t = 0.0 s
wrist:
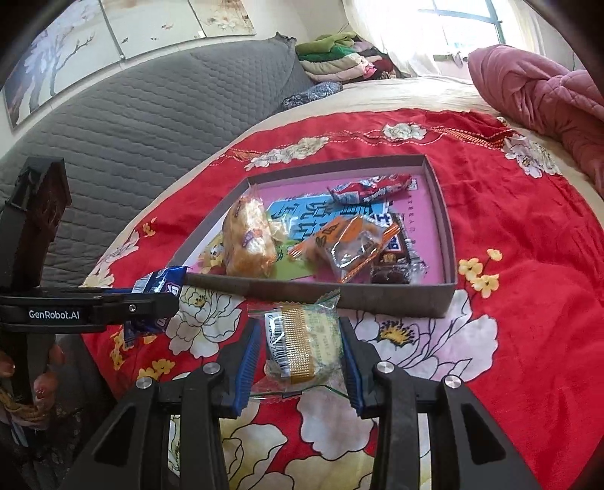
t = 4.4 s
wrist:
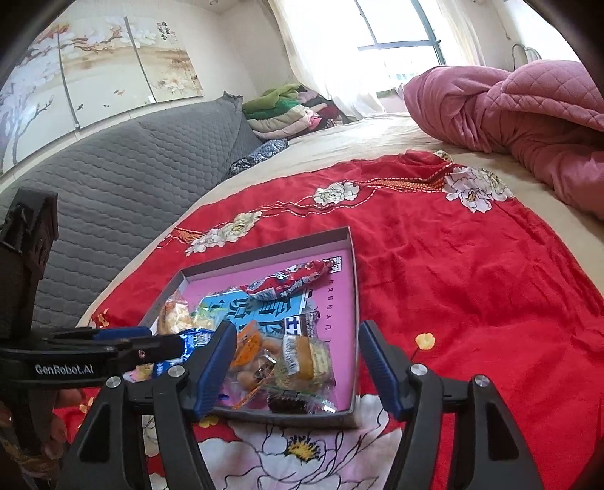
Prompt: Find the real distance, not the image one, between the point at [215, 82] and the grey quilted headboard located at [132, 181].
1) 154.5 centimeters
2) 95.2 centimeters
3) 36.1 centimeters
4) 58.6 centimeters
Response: 1)

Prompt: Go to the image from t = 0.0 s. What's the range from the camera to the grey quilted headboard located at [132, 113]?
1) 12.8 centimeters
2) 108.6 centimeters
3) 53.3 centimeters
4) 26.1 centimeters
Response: 3)

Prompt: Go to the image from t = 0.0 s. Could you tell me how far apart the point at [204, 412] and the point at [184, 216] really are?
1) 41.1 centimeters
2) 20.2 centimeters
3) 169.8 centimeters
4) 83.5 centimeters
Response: 1)

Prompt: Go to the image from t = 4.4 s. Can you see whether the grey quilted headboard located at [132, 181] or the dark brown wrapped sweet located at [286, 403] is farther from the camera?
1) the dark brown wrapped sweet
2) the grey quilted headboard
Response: 2)

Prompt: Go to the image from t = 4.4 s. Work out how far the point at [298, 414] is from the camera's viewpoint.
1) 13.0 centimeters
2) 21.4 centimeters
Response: 1)

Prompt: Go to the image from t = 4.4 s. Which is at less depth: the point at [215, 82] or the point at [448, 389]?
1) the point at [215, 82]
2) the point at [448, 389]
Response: 2)

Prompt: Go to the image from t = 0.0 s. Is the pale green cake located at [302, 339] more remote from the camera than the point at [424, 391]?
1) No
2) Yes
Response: 2)

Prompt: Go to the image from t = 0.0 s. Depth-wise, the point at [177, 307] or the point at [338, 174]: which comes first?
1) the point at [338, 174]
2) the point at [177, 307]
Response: 2)

